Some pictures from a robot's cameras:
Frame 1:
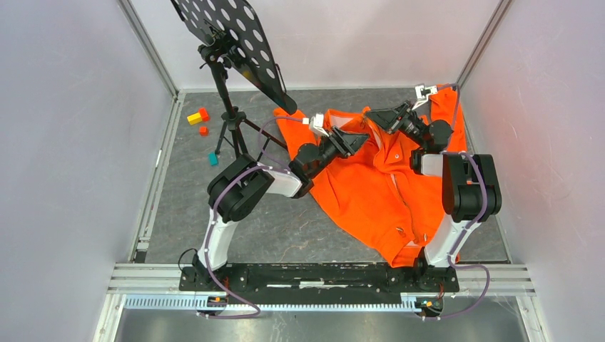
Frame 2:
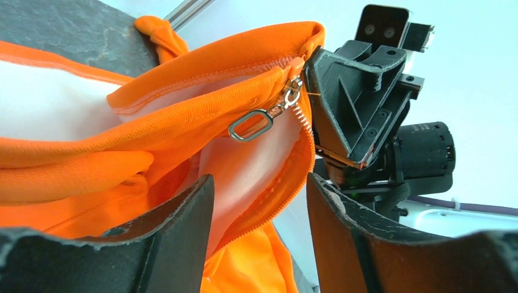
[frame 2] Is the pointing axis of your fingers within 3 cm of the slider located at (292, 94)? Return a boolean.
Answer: False
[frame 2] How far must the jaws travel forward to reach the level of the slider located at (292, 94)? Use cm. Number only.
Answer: 2.5
